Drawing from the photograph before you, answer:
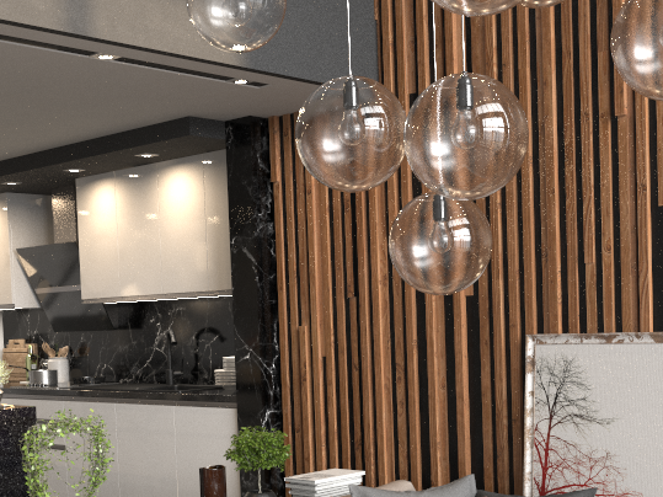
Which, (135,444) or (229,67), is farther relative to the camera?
(135,444)

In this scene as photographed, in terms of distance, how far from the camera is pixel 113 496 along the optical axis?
6.67 meters

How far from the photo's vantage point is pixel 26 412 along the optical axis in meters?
5.59

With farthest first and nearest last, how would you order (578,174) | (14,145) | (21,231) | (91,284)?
(21,231) → (91,284) → (14,145) → (578,174)

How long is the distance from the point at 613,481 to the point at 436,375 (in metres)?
1.05

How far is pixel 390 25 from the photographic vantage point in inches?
211

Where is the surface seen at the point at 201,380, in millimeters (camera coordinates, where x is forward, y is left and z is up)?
(7032, 857, -870)

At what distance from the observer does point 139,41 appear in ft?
14.2

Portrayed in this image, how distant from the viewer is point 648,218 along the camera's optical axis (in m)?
4.40

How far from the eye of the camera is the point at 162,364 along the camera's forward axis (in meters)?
7.30

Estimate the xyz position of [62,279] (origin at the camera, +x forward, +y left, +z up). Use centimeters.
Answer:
(761, 189, -23)

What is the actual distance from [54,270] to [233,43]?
5852mm

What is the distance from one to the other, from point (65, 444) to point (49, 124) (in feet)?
7.44

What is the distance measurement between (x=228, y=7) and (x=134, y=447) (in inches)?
194

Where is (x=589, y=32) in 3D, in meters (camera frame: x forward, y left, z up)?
(4.64, -1.08, 0.89)

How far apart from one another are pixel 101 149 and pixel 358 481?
2629 millimetres

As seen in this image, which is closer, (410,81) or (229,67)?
(229,67)

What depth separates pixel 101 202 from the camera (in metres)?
7.08

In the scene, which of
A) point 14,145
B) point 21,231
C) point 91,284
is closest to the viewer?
point 14,145

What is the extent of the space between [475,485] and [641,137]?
1.61 m

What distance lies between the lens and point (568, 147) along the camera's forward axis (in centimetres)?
467

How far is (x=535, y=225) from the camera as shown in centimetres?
479

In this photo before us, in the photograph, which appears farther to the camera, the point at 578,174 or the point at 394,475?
the point at 394,475
